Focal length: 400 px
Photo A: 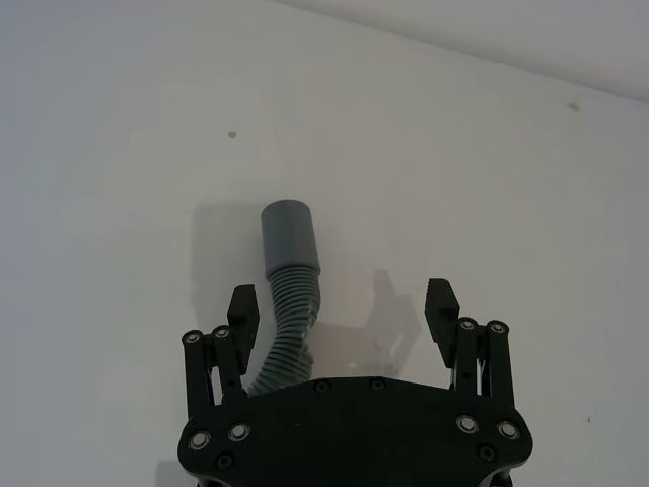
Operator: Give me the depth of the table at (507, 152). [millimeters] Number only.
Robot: 295
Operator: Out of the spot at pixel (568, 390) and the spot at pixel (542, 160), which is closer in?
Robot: spot at pixel (568, 390)
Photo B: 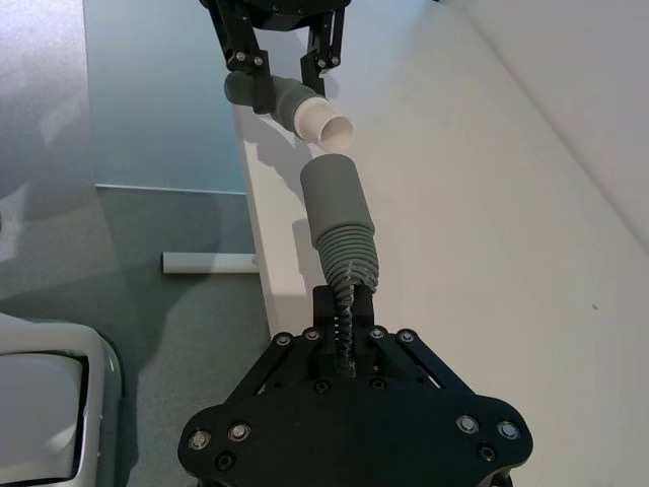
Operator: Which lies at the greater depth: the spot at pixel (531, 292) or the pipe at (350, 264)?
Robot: spot at pixel (531, 292)
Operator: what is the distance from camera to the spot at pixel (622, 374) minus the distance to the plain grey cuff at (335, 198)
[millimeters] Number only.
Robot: 172
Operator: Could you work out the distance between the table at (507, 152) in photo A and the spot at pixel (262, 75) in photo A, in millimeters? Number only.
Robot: 199
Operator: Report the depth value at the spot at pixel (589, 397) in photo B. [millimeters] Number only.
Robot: 328
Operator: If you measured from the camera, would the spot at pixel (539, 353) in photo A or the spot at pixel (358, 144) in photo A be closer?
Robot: spot at pixel (539, 353) in photo A
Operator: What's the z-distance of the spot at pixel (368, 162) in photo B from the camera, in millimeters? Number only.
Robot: 419
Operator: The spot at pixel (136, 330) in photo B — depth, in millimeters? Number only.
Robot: 1141
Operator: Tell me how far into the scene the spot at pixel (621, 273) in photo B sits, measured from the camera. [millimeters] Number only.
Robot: 450
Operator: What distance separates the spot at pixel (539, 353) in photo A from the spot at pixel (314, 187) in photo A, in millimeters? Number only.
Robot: 169
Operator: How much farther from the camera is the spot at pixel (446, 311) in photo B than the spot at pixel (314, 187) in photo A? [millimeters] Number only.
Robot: 61
